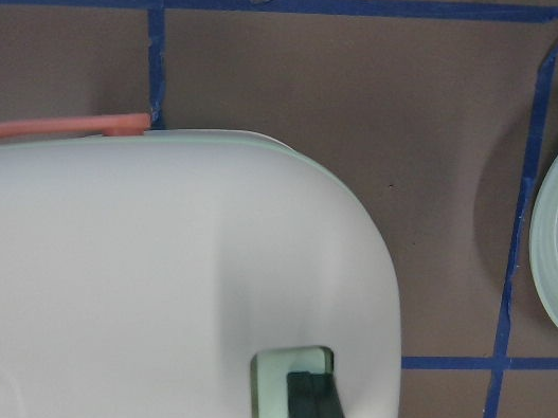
What is the depth value of point (499, 143)?
around 31.9 cm
Depth-wise, point (240, 3) or point (33, 379): which comes first?
point (33, 379)
What's the camera's distance to the button @ (277, 380)?
around 16.8 cm
